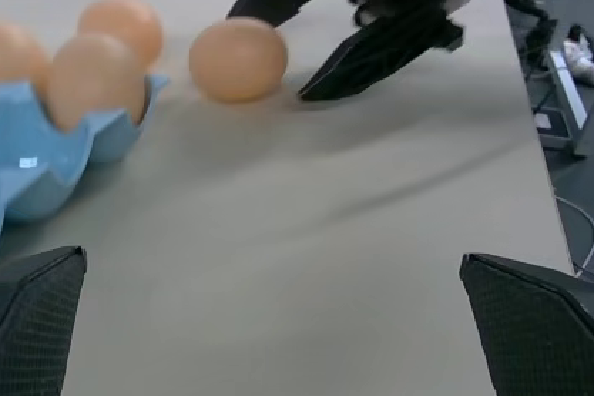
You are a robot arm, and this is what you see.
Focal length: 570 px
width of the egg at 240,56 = 5.1 cm.
